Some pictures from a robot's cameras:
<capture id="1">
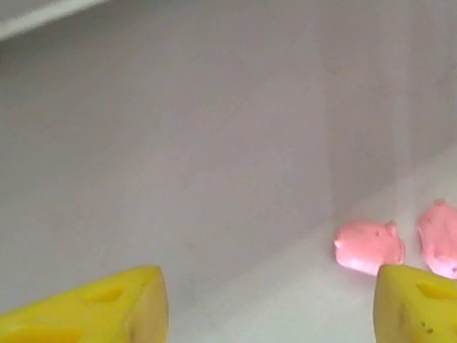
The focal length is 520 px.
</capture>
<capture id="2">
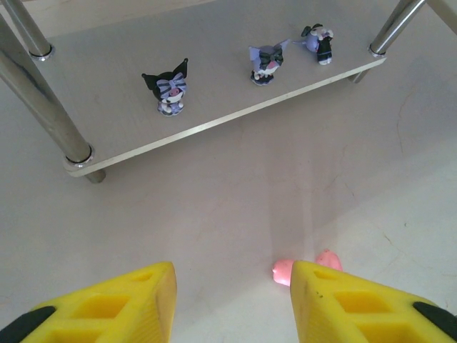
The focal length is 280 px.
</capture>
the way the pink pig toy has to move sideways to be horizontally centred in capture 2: left.
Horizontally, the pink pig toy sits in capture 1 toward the right.
